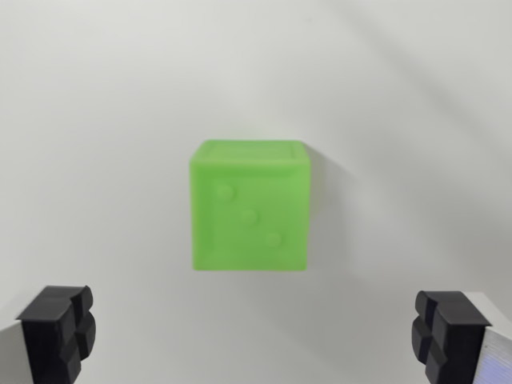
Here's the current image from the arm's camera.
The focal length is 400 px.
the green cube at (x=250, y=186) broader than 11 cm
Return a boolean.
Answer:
false
